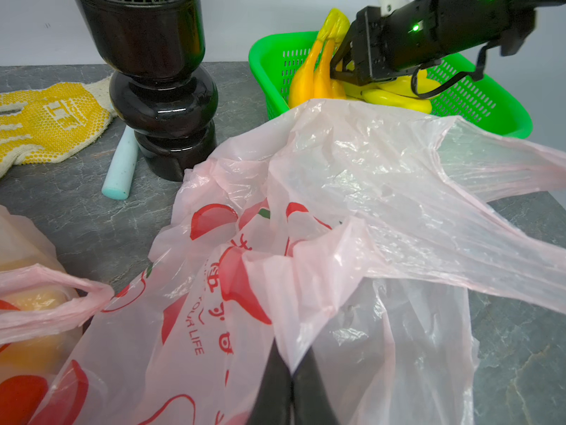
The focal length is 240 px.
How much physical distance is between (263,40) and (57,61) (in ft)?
1.140

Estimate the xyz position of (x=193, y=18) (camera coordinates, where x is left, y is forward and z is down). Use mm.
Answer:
(69, 184, -141)

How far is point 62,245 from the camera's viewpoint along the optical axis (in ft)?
0.812

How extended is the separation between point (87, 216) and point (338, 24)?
0.344 m

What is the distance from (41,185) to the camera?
0.903 ft

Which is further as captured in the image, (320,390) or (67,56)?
(67,56)

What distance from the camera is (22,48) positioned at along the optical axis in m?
0.370

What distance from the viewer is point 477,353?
262 mm

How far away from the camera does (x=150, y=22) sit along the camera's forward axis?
16.5 centimetres

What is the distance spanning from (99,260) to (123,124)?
0.191 metres

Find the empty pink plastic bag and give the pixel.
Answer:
(346, 202)

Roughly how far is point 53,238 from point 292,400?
0.305 m

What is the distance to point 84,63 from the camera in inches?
15.66

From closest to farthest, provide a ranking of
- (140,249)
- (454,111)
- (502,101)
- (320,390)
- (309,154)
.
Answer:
(320,390), (309,154), (140,249), (502,101), (454,111)

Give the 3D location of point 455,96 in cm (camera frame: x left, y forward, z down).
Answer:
(-30.4, 41.5, -19.2)

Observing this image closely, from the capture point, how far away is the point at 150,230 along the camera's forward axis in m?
0.270

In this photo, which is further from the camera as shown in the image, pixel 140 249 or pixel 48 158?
pixel 48 158

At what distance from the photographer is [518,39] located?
17.1cm

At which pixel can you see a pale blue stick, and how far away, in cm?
(121,165), 27.8 cm
